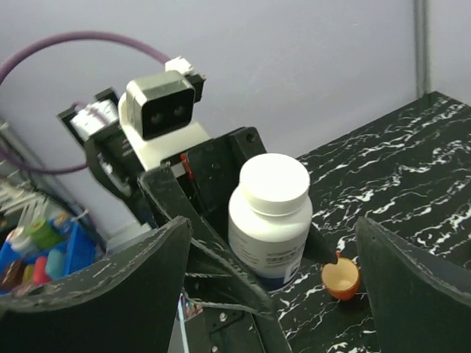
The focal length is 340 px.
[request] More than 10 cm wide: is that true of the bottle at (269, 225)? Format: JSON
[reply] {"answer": false}
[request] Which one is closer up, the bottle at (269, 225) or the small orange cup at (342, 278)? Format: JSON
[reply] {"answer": "bottle"}
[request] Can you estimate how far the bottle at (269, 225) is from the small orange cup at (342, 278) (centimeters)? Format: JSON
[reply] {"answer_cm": 39.8}
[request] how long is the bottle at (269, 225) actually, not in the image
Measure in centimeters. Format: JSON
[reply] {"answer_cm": 7.3}
